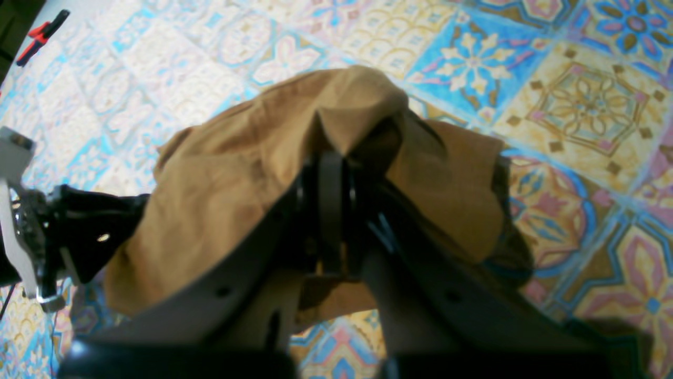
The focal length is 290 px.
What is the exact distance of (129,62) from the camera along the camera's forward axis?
1.475ft

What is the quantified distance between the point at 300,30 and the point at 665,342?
15.22 inches

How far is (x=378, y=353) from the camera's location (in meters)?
0.189

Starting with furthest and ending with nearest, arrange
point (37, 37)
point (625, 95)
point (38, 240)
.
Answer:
point (37, 37) → point (38, 240) → point (625, 95)

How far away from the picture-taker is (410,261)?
2.61 inches

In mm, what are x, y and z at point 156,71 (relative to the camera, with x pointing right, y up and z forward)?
(-259, 171, 413)

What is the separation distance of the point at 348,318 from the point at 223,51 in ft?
1.161

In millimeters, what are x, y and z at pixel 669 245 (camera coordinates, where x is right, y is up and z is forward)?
(185, -31, 157)

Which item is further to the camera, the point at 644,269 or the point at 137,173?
the point at 137,173

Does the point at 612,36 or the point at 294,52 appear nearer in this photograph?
the point at 612,36

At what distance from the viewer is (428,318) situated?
0.185 feet

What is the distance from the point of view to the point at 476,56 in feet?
0.782

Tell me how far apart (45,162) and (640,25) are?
0.703 metres

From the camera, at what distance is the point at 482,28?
24.6 centimetres

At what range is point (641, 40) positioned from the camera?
7.85 inches

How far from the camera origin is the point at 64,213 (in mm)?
243

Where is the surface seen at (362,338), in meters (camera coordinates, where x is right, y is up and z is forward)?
(0.017, -0.101, 0.196)

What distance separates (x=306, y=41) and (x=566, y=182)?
28.0cm

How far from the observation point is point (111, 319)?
27.4cm

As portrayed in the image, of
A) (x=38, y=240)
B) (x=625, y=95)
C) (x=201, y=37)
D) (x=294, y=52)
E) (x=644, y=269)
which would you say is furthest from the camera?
(x=201, y=37)

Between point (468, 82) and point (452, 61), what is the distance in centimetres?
2.6

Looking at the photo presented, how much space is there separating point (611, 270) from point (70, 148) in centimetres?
61.7

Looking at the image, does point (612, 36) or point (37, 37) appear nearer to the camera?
point (612, 36)
